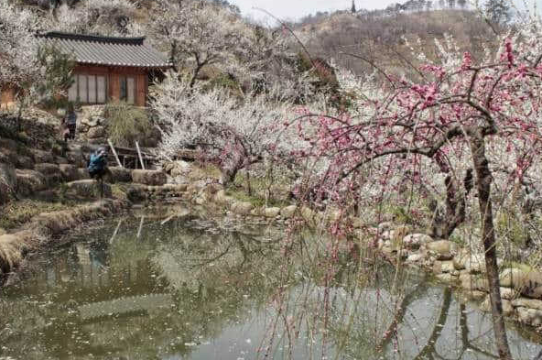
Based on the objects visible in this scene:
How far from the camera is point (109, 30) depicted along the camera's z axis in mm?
34340

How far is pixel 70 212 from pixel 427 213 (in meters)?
7.68

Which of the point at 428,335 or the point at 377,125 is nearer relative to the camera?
the point at 377,125

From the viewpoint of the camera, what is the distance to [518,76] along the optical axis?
2910 mm

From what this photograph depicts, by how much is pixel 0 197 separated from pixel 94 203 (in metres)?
2.71

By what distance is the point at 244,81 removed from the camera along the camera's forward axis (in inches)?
1153

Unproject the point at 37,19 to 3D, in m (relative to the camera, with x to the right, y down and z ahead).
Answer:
(-9.62, -6.62, 21.78)

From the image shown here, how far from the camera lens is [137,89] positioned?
2398 centimetres

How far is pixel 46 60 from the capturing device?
1614 cm

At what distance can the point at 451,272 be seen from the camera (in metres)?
8.59

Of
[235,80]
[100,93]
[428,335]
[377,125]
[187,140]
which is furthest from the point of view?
[235,80]

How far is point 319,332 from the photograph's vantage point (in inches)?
246

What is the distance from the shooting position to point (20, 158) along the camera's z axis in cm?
1381

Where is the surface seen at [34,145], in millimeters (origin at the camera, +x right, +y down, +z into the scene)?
(-6934, -1020, 15456)

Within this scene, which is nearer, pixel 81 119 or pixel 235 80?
pixel 81 119

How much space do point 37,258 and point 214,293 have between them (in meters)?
3.44

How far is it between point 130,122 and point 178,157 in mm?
2654

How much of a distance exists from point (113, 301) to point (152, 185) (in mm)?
10028

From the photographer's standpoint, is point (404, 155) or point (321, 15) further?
point (321, 15)

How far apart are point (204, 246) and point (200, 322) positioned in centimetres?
426

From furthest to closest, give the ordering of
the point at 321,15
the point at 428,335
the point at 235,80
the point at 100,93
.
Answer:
the point at 321,15 > the point at 235,80 > the point at 100,93 > the point at 428,335

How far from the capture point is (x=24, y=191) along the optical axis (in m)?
12.2

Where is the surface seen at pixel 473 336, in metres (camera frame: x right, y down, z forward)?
(2.39, 1.85, 6.58)
